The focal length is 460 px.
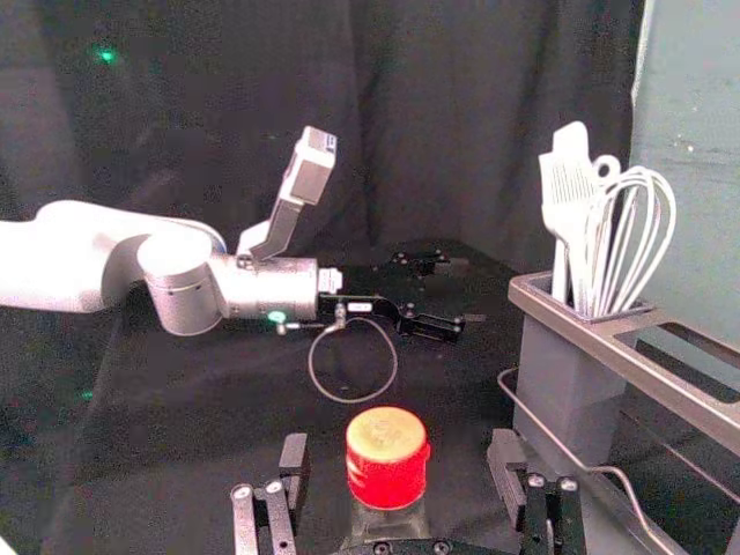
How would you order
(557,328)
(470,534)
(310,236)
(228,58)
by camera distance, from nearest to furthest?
(557,328) → (470,534) → (228,58) → (310,236)

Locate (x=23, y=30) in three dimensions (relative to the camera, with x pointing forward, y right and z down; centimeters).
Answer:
(62.9, -48.0, -34.5)

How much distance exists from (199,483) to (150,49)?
619mm

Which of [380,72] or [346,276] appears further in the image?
[380,72]

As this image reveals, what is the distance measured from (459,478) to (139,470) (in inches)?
10.31

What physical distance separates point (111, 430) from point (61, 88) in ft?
1.749

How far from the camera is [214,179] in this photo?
76.4 centimetres

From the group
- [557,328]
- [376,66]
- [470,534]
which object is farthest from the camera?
[376,66]

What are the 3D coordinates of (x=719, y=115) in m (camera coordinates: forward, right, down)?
(0.693, 0.539, -0.251)

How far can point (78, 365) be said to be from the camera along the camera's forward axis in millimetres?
828

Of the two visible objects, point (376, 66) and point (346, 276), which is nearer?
point (346, 276)

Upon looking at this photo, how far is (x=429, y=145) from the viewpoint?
839mm

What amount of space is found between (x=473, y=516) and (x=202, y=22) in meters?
0.722

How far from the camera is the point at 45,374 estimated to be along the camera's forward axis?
0.821 metres

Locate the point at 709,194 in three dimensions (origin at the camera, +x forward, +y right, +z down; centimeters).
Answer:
(72.6, 54.8, -13.5)

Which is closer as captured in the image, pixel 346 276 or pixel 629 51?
pixel 346 276

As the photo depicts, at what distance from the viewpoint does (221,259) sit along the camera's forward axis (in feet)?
1.292

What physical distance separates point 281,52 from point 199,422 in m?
0.562

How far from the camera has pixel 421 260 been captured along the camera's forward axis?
0.455 meters

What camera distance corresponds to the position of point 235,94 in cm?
71.5

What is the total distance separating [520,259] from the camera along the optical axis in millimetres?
964

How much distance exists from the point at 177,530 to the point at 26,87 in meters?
0.671

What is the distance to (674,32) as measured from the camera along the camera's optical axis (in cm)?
73.5
